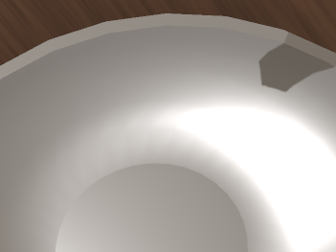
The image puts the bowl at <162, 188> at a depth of 19.8 centimeters.
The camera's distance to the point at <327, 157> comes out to 18.8 centimeters.
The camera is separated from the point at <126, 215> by 19.8 centimeters.
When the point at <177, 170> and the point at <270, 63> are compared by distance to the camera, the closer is the point at <270, 63>.
